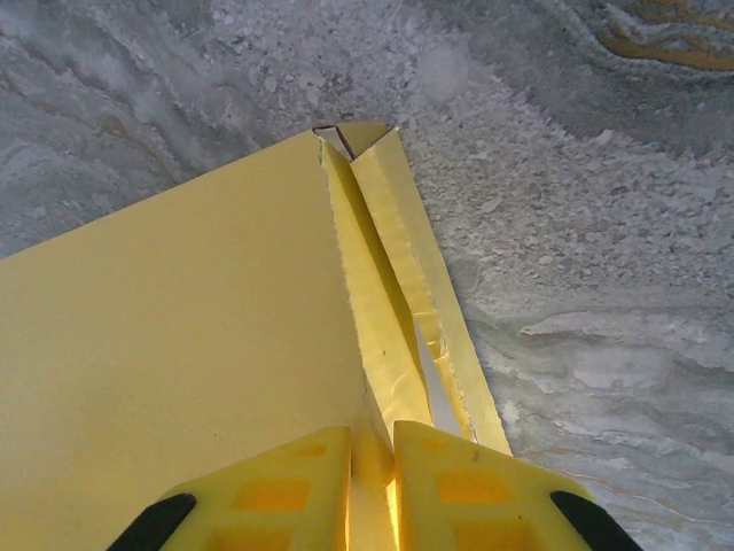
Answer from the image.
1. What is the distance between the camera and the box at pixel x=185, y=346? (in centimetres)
11.6 cm
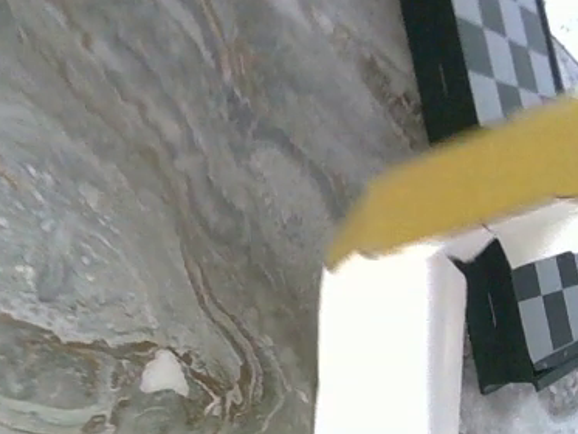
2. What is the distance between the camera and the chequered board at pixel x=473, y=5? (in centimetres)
44.0 cm
